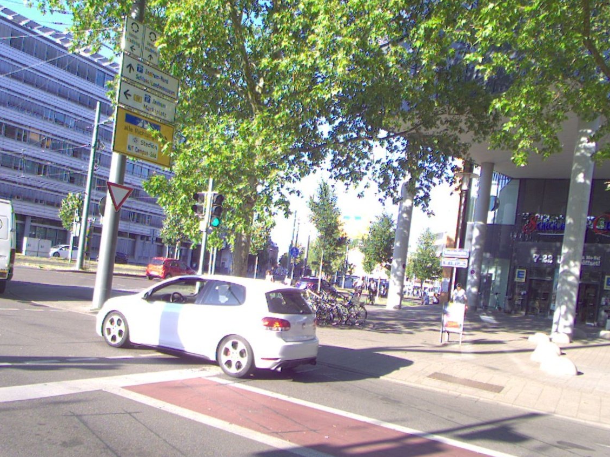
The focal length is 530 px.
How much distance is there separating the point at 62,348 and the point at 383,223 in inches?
1561

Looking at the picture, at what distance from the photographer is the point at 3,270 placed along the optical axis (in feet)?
46.0

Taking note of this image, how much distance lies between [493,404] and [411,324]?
14286mm

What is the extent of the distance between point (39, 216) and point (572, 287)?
196ft

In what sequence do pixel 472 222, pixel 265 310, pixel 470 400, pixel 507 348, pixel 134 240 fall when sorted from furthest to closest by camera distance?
1. pixel 134 240
2. pixel 472 222
3. pixel 507 348
4. pixel 470 400
5. pixel 265 310

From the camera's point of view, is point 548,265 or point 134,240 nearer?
point 548,265

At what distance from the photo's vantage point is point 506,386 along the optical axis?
9705 millimetres

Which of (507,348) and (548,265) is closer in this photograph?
(507,348)

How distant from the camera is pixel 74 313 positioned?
43.8 ft

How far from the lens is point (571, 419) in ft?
26.3

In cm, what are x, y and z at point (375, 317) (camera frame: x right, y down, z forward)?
(313, 388, 2402)

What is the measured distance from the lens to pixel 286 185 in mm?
16387

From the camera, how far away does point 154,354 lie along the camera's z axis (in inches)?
354

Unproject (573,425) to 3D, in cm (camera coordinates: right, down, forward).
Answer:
(381, 270, 759)

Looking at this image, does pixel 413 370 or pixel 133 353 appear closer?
pixel 133 353

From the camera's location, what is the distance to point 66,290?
19.1 m

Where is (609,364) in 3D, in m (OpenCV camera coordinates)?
(9.16, 3.97, 16.32)

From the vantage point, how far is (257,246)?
1959 inches

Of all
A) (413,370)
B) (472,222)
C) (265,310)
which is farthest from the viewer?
(472,222)

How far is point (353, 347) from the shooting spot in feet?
40.1

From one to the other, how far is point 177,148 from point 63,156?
5831 cm

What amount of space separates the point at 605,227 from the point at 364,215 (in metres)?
19.5

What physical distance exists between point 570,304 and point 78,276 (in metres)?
24.0
